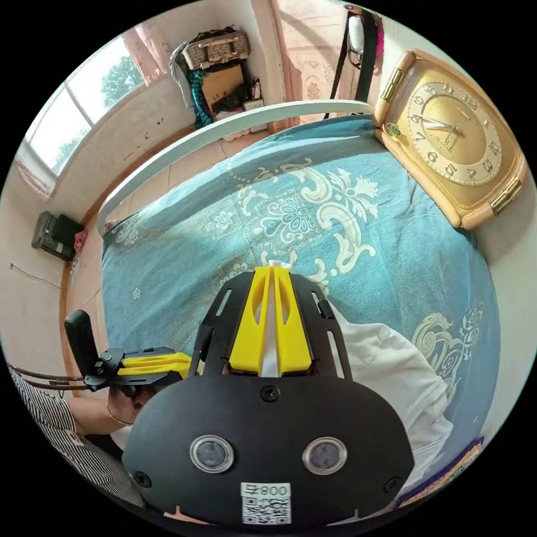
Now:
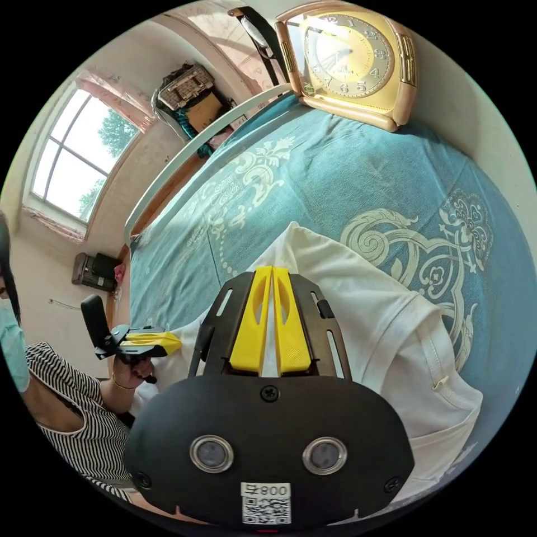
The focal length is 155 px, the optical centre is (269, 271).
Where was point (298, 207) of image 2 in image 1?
[390, 295]
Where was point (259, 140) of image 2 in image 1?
[328, 159]
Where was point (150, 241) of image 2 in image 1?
[138, 242]
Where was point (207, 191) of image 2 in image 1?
[252, 204]
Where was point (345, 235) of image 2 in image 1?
[416, 334]
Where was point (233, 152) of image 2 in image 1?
[292, 159]
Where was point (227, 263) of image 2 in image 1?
hidden
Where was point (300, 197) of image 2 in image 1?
[392, 282]
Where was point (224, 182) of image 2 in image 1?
[283, 202]
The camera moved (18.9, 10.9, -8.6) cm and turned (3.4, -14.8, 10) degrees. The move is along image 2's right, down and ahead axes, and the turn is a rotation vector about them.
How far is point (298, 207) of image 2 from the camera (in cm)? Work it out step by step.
In image 1: (390, 295)
Lens distortion: too large to triangulate
Depth: about 22.8 cm
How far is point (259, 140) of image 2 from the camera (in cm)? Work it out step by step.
In image 1: (328, 159)
Lens distortion: too large to triangulate
Depth: about 34.6 cm
